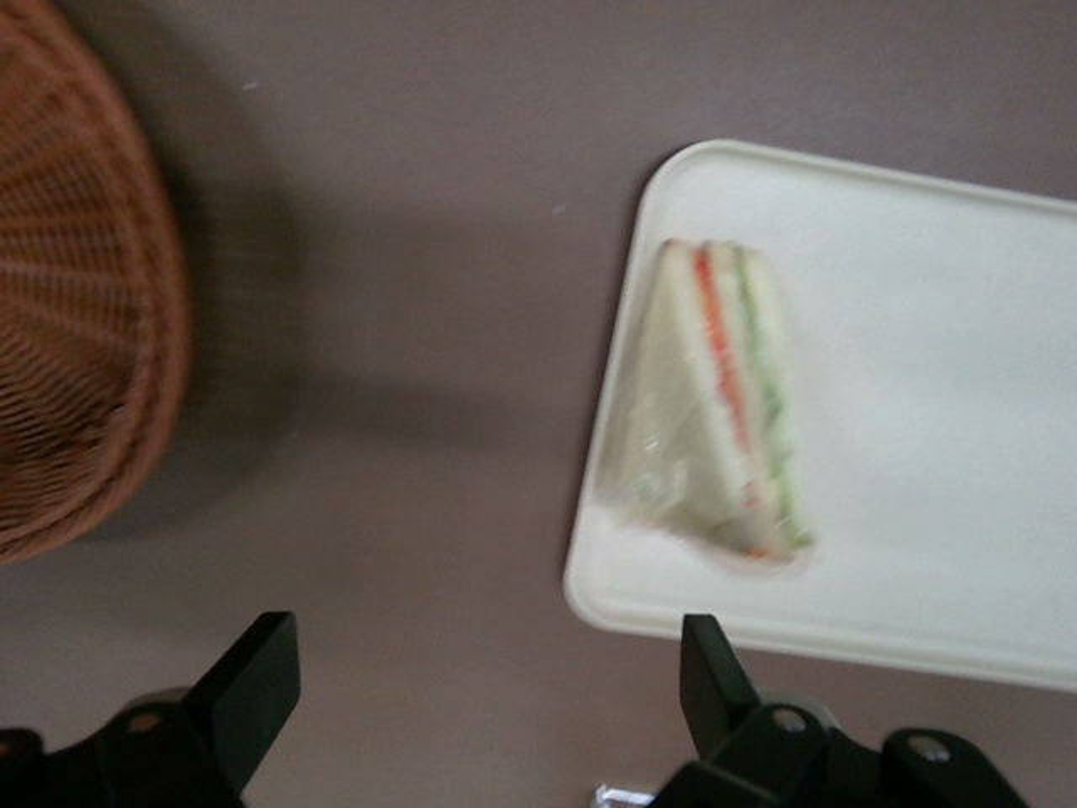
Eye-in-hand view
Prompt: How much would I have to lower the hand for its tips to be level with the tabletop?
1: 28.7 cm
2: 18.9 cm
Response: 2

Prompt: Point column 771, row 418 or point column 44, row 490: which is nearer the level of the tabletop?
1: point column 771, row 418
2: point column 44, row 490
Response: 2

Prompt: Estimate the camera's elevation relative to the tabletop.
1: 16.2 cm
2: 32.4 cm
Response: 2

